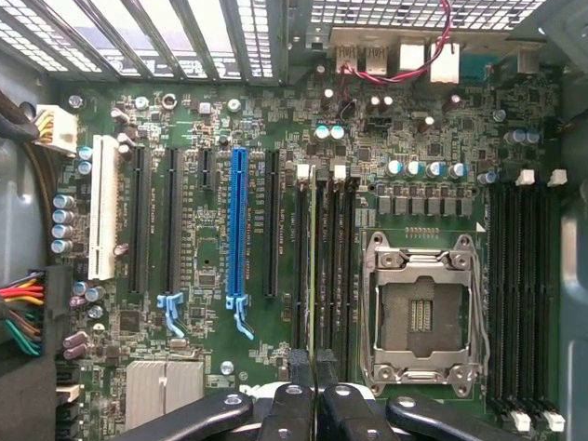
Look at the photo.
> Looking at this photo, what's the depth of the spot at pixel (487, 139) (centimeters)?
23.7
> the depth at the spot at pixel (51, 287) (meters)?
0.206
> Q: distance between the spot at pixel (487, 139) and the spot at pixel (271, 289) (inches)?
6.7
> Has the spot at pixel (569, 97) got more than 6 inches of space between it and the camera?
yes
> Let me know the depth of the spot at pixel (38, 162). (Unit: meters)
0.216
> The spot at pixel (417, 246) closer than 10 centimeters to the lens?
no
